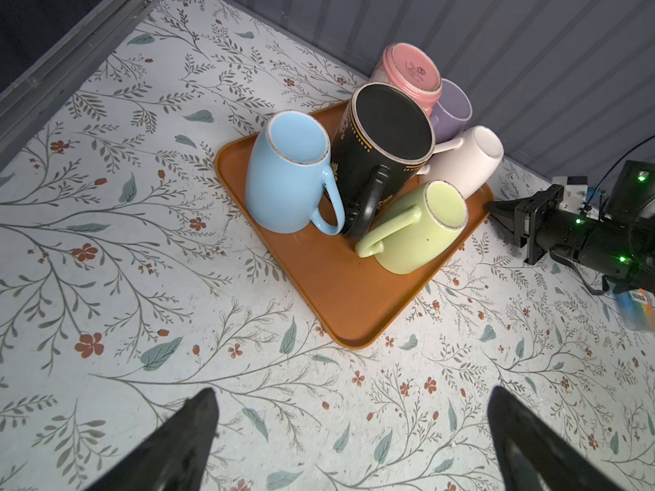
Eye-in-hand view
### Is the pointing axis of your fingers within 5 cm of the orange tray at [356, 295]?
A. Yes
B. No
B

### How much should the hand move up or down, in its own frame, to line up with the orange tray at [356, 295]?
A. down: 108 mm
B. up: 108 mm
A

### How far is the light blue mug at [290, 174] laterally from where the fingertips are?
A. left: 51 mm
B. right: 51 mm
A

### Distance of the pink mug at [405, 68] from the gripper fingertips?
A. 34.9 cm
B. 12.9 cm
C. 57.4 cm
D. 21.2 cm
A

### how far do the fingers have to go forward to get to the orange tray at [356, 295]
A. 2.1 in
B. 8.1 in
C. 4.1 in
B

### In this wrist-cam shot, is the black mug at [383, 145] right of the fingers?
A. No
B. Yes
B

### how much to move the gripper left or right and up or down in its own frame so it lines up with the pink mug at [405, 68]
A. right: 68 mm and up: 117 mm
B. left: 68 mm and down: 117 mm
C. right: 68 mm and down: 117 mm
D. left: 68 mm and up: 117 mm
A

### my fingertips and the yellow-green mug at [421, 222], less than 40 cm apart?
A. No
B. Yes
B

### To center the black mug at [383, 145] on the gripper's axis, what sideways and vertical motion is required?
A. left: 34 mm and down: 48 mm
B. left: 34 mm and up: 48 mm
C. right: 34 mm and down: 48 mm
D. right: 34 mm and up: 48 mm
D

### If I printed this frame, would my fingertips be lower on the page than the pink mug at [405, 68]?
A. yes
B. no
A

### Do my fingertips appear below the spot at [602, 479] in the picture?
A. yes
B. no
B

